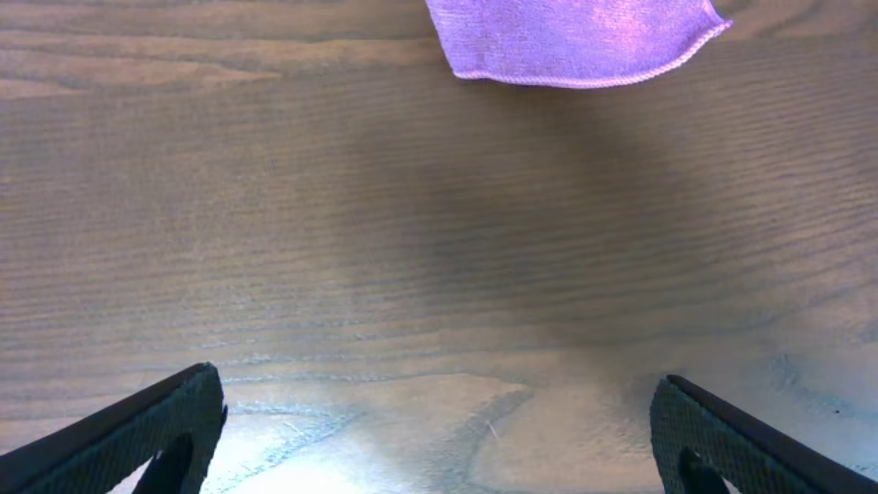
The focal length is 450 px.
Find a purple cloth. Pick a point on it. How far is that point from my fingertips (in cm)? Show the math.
Where the fingertips would meet: pixel (434, 408), depth ≈ 9.5 cm
Purple cloth: pixel (565, 43), depth ≈ 23.5 cm
Ahead = object depth − fingertip depth = 23.5 − 9.5 = 14.0 cm
Right of the fingertips ≈ 7.0 cm
Down from the fingertips ≈ -14.2 cm
Total distance = √(ahead² + right² + down²) = √(14.0² + 7.0² + (-14.2)²) = 21.1 cm
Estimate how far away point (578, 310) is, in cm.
22.3
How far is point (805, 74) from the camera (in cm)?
26.1
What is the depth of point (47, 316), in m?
0.210
